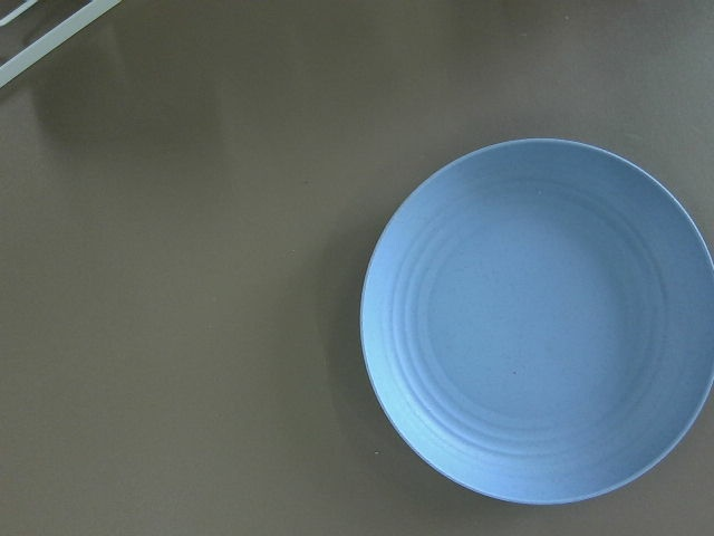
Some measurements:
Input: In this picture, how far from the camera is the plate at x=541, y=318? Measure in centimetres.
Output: 34.5 centimetres
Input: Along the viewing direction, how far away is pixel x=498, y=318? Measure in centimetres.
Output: 34.5 centimetres
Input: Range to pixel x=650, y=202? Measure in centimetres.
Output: 32.9 centimetres
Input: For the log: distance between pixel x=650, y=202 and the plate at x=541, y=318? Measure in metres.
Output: 0.100 metres
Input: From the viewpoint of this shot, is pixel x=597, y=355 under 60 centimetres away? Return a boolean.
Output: True
